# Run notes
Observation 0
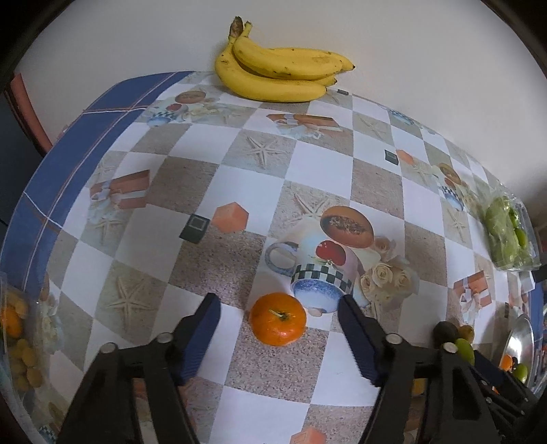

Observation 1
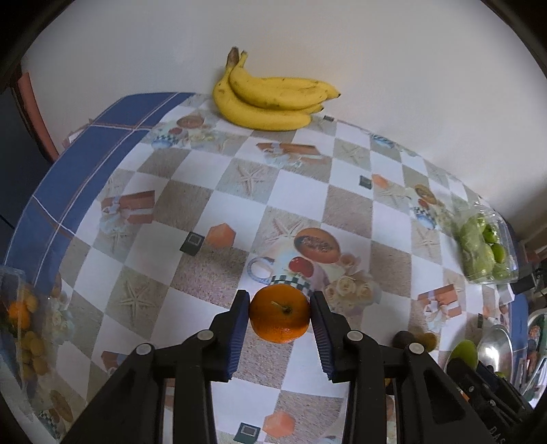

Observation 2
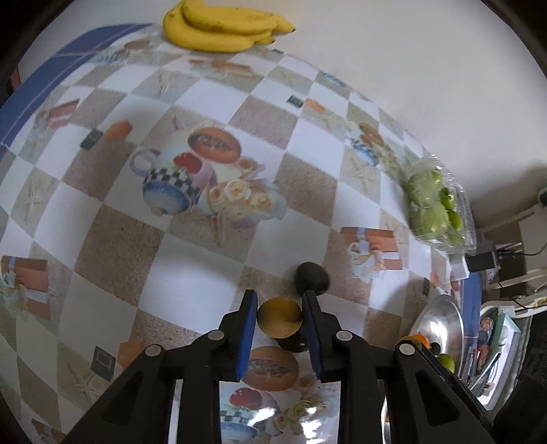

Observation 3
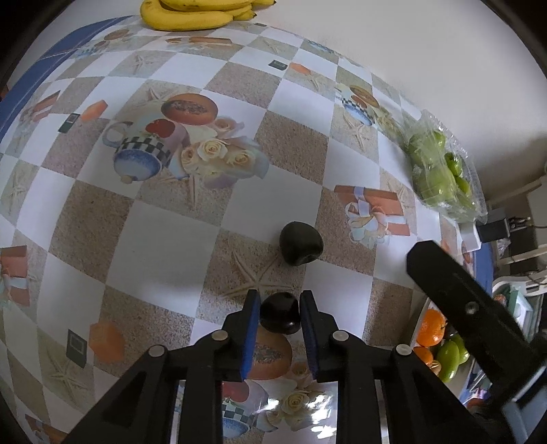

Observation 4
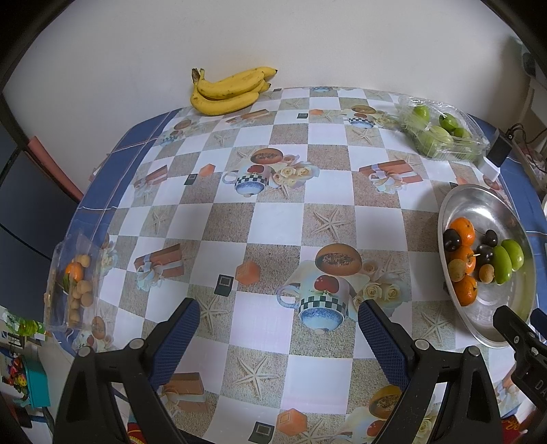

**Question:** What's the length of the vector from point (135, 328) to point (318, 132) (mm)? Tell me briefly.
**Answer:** Roughly 436 mm.

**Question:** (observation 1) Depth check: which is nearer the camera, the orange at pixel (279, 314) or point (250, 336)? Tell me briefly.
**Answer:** The orange at pixel (279, 314), by the look of it.

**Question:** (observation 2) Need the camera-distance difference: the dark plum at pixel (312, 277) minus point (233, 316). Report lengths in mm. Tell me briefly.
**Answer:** 60 mm farther.

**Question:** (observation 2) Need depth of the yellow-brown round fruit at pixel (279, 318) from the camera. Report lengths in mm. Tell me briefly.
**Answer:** About 113 mm.

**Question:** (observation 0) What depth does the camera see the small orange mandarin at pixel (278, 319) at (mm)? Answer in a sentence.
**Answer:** The camera is 123 mm from the small orange mandarin at pixel (278, 319).

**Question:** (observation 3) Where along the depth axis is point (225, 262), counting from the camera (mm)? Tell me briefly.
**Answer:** 135 mm from the camera.

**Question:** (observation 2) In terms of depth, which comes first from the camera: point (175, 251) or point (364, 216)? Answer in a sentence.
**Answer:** Point (175, 251) is closest.

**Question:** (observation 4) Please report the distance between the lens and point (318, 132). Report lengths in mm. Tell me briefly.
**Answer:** 336 mm.

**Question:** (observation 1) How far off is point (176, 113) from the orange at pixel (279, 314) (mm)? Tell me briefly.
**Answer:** 403 mm or so.

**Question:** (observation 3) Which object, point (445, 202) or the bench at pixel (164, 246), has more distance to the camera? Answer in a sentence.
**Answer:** The farther one is point (445, 202).

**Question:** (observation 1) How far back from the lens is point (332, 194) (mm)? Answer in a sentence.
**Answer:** The depth is 263 mm.

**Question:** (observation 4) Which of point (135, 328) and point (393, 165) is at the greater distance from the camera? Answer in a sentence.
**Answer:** Point (393, 165) lies farther out.

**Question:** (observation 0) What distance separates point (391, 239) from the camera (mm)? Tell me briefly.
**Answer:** 185 mm, roughly.

